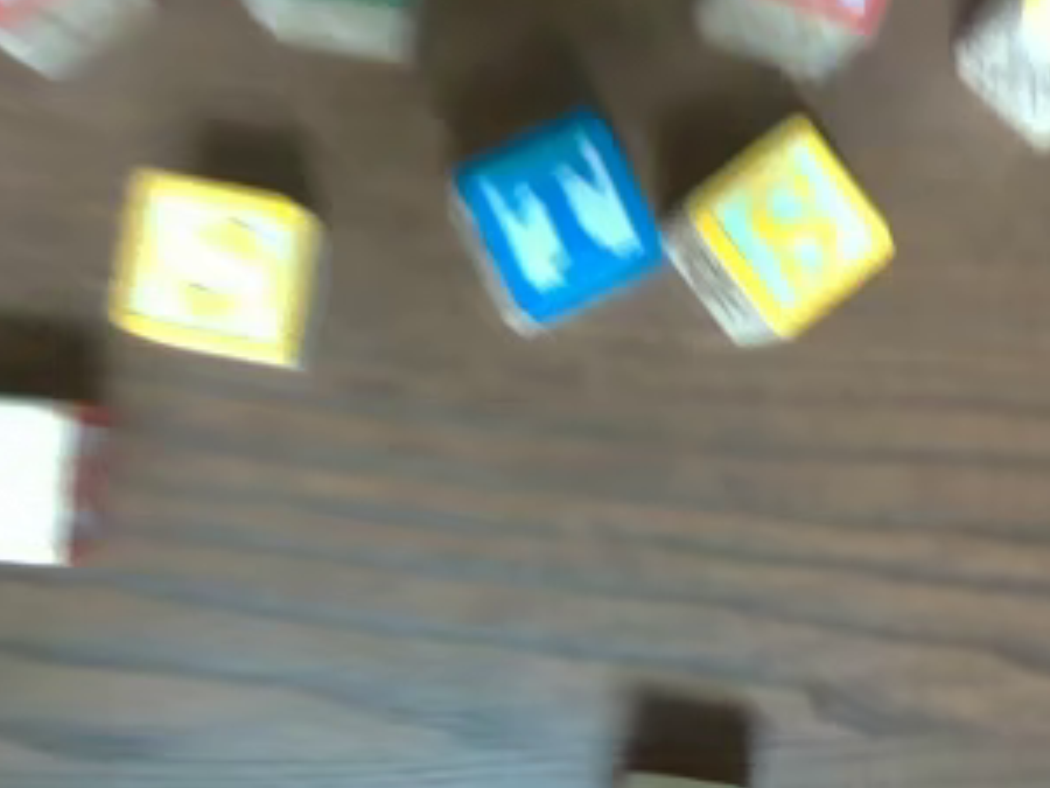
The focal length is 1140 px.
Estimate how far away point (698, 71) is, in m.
0.244
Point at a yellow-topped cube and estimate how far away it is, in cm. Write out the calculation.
Position in the image: (215, 239)
Edges: (122, 250), (311, 285)
Size in pixels = √((311 − 122)² + (285 − 250)²) = 192 px
Physical size ≈ 3.5 cm
Distance = focal length × physical size / size in pixels = 1140 × 3.5 / 192 = 20.8 cm
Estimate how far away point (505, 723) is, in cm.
24.8
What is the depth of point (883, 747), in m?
0.255
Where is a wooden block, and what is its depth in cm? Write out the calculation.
Position in the image: (775, 239)
Edges: (722, 168), (832, 309)
Size in pixels = √((832 − 722)² + (309 − 168)²) = 179 px
Physical size ≈ 3.4 cm
Distance = focal length × physical size / size in pixels = 1140 × 3.4 / 179 = 21.7 cm
